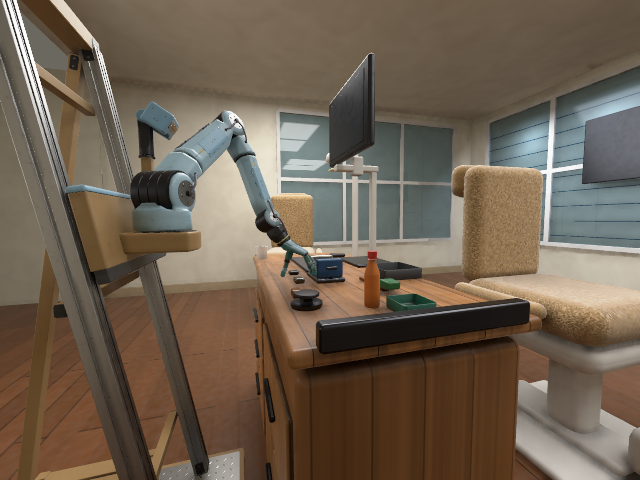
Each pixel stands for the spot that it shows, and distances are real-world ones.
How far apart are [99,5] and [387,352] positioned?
12.484 ft

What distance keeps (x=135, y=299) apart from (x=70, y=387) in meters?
2.327

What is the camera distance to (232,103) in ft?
14.558

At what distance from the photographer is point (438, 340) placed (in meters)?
0.620

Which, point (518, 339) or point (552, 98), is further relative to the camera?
point (552, 98)

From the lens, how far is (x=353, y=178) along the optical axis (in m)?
2.479

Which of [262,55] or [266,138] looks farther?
[266,138]

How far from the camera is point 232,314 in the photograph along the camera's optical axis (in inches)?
132.10

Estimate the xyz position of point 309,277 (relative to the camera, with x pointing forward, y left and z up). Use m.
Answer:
(1.209, 0.046, -0.163)

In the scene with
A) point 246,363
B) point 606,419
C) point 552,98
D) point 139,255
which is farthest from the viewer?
point 552,98

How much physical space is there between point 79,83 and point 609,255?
539.2cm

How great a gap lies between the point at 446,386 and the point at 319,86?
4.418 meters

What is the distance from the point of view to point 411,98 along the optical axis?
4632mm

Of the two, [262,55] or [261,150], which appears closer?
[262,55]

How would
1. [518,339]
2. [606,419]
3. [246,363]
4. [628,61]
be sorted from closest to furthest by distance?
[518,339] < [606,419] < [246,363] < [628,61]

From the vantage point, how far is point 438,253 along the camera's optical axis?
5.733 metres

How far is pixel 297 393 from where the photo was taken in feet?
1.910

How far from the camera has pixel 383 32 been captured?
117.24 inches

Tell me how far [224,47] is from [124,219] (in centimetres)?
337.7

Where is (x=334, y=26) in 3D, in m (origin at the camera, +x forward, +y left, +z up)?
(2.878, -0.150, 2.213)

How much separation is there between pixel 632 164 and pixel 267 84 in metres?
4.763

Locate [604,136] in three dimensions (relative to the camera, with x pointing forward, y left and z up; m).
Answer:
(3.531, -3.619, 1.317)

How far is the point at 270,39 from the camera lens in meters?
3.076
